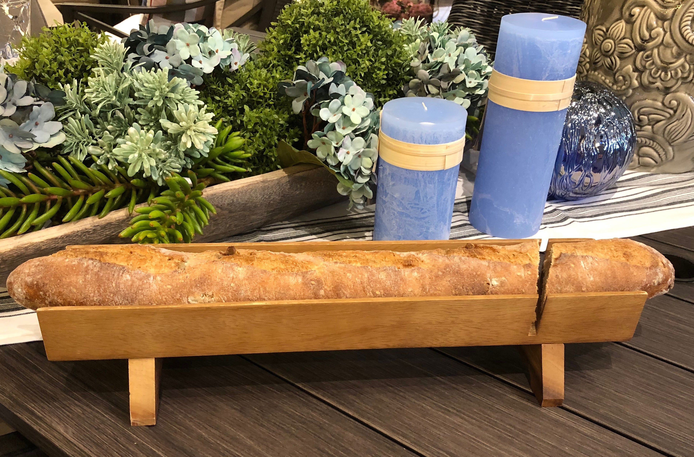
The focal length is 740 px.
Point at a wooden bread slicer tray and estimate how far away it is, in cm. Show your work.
Location: (341, 326)
Edges: (42, 330), (637, 318)
Size in pixels = √((637 − 42)² + (330 − 318)²) = 595 px
Actual size ≈ 46.2 cm
Distance = focal length × actual size ÷ size in pixels = 740 × 46.2 ÷ 595 = 57.5 cm
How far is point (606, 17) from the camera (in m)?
0.869
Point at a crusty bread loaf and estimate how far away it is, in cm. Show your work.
Location: (269, 274)
Edges: (7, 282), (536, 269)
Size in pixels = √((536 − 7)² + (282 − 269)²) = 529 px
Actual size ≈ 41.4 cm
Distance = focal length × actual size ÷ size in pixels = 740 × 41.4 ÷ 529 = 57.9 cm
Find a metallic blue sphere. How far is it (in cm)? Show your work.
Location: (593, 143)
Edges: (576, 199), (608, 89)
Size in pixels = √((608 − 576)² + (199 − 89)²) = 115 px
Actual size ≈ 13.0 cm
Distance = focal length × actual size ÷ size in pixels = 740 × 13.0 ÷ 115 = 83.7 cm
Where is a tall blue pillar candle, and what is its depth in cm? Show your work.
Location: (524, 129)
Edges: (501, 235), (547, 14)
Size in pixels = √((547 − 501)² + (235 − 14)²) = 226 px
Actual size ≈ 23.3 cm
Distance = focal length × actual size ÷ size in pixels = 740 × 23.3 ÷ 226 = 76.3 cm
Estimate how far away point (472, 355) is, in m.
0.647
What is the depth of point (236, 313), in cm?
56.1
